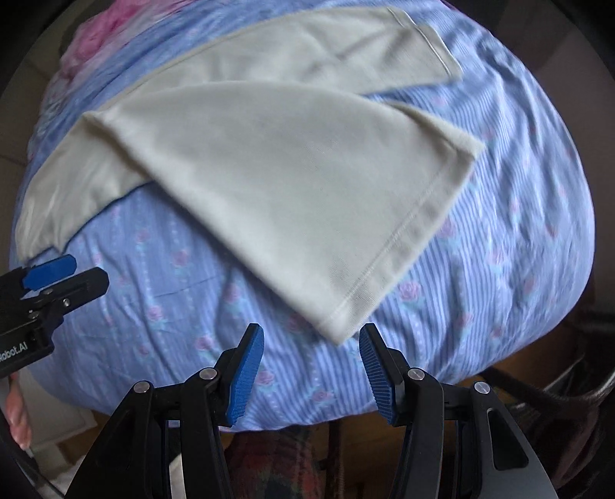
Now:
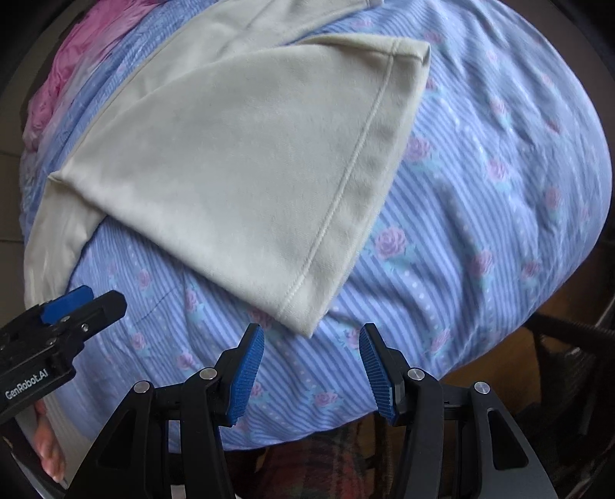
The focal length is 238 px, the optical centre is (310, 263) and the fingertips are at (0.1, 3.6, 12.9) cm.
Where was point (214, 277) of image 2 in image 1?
[269, 282]
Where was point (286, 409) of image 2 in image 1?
[286, 400]
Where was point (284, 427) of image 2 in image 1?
[276, 416]
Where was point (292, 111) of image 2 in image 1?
[368, 166]
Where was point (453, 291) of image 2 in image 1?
[440, 335]
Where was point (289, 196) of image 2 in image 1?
[348, 235]
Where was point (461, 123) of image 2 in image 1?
[483, 214]
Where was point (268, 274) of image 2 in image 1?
[319, 292]
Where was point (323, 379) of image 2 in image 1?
[327, 379]
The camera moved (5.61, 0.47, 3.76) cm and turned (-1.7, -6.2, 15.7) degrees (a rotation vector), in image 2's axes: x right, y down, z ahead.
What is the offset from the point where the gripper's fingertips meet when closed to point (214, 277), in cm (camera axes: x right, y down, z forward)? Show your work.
Same point in image 1: (269, 282)
Lens distortion: small
Without the rotation = (269, 282) rotated by (1.7, 6.2, -15.7) degrees = (300, 282)
Disparity in x = 300 - 214 = 86 px
Pixels from centre = 300 - 310 = -10 px
Depth = (focal length × move right - pixels from centre × move ahead) / disparity = (238 × 5.61 - (-10) × 3.76) / 86 = (1335.18 - (-37.6)) / 86 = 1372.78 / 86 = 16.0 cm
Right of the camera ≈ -6.9 cm
Down from the camera ≈ 1.0 cm
From the fingertips = (right, down, depth) - fingertips = (-6.9, 1.0, 16.0) - (0.1, 3.6, 12.9) = (-7.0, -2.6, 3.1) cm
Between the fingers? no
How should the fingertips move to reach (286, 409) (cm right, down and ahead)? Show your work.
Same point in image 1: (286, 400)
Lens distortion: too large to triangulate
Depth by eye ≈ 17.2 cm
Right of the camera ≈ -2.0 cm
Down from the camera ≈ 12.3 cm
From the fingertips = (right, down, depth) - fingertips = (-2.0, 12.3, 17.2) - (0.1, 3.6, 12.9) = (-2.1, 8.7, 4.3) cm
Between the fingers? no
